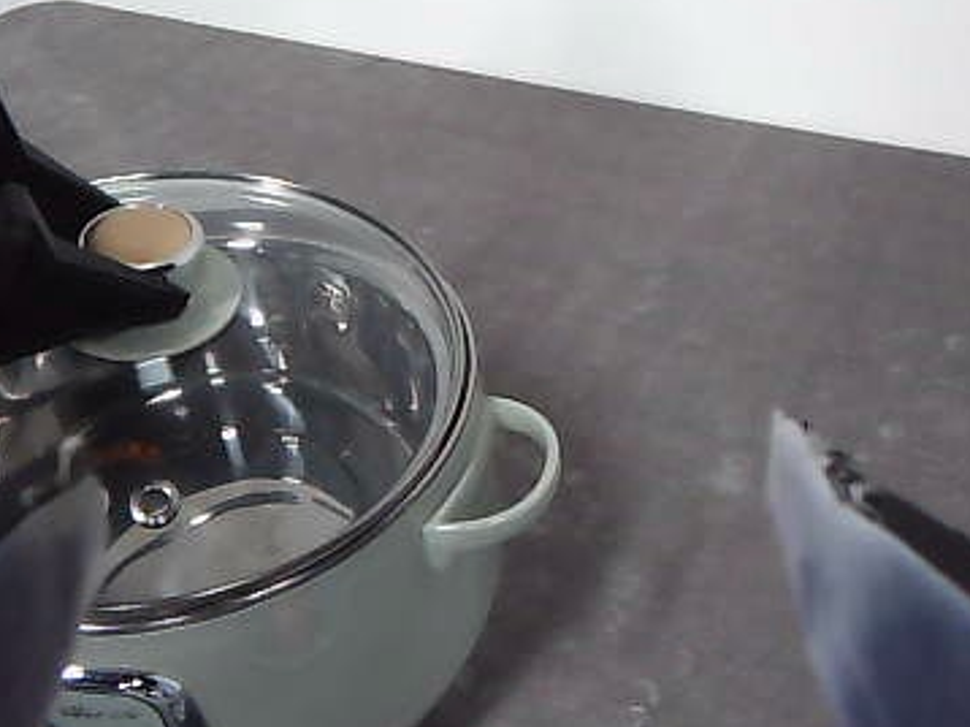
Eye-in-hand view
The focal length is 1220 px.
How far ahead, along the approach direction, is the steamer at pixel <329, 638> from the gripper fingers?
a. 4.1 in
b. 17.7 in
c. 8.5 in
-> c
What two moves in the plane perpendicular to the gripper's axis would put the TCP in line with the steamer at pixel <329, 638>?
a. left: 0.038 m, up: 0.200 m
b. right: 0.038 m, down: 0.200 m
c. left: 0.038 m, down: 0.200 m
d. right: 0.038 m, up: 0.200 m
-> c
